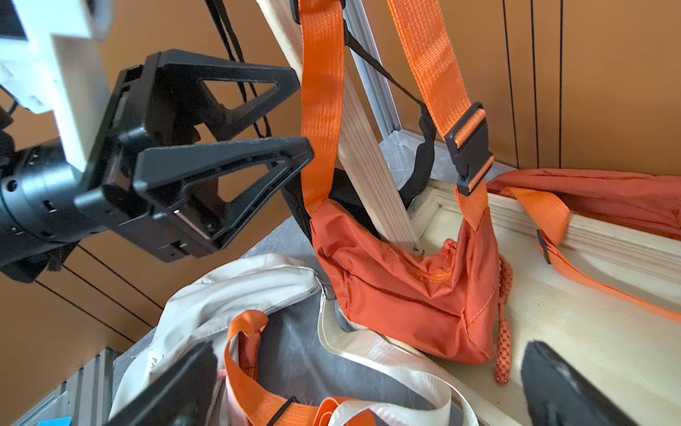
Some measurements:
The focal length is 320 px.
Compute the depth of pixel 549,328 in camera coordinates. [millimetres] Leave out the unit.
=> 345
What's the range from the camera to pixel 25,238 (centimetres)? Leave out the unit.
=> 19.2
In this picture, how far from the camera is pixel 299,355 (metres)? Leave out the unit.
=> 0.473
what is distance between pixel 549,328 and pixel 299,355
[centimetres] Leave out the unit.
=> 32.2
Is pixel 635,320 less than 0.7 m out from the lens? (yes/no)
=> yes
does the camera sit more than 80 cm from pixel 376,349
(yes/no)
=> no
